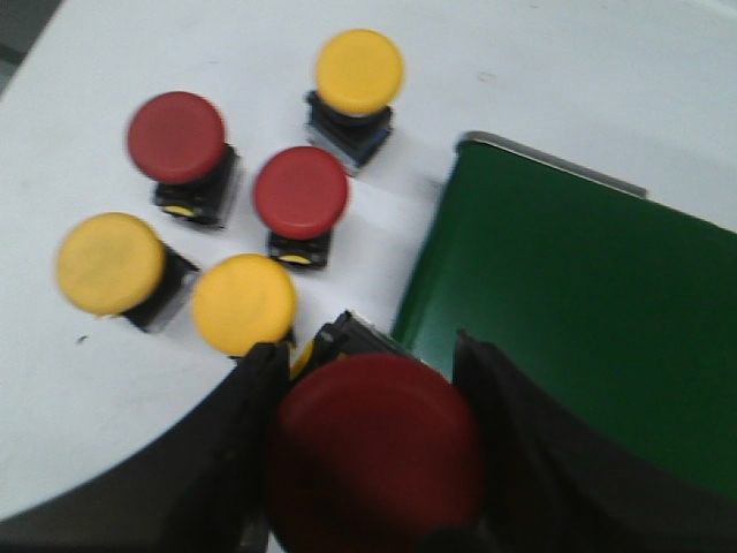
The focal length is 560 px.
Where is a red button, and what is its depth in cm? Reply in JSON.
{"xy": [375, 449], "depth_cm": 9.6}
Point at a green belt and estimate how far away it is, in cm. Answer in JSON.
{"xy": [552, 300], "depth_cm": 22.5}
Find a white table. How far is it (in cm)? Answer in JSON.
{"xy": [600, 68], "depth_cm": 33.2}
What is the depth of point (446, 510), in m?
0.095
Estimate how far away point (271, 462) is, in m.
0.100
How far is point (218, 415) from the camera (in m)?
0.089
